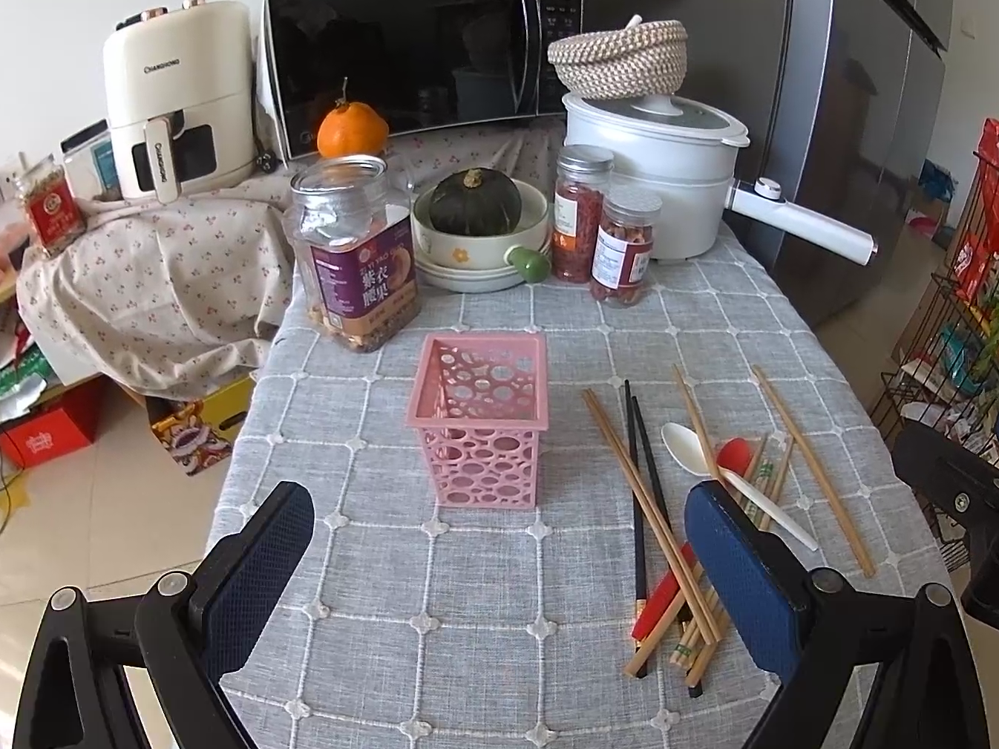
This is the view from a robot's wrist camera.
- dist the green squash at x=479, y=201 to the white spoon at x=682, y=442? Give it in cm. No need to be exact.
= 31
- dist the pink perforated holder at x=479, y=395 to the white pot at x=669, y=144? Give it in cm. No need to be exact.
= 34
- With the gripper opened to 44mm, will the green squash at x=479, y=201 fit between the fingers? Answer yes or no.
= no
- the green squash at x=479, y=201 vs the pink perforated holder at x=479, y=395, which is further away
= green squash
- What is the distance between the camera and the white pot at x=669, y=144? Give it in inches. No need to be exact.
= 17
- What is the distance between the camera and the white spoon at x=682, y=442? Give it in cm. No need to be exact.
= 34
